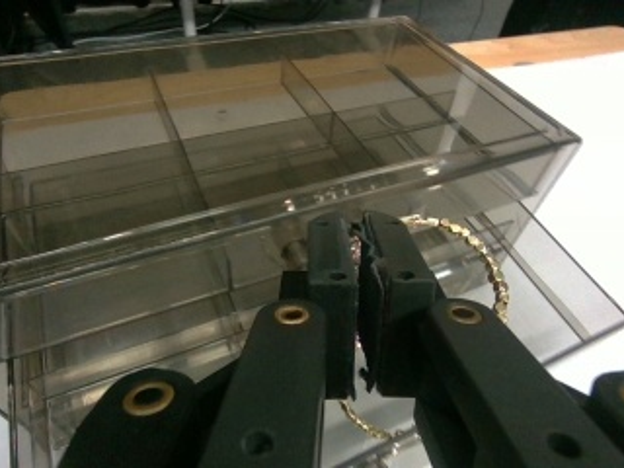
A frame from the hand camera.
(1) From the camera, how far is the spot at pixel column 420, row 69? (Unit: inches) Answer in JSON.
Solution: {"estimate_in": 9.3}
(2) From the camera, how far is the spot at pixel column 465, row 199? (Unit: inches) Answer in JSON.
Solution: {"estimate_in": 6.9}
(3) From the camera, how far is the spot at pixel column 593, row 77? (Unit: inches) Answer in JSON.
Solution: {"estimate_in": 17.8}
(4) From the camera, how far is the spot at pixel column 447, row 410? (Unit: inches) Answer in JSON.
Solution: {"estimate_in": 2.7}
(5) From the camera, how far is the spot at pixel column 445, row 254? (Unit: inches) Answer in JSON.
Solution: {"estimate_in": 8.0}
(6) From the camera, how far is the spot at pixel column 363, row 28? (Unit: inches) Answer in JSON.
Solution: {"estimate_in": 9.5}
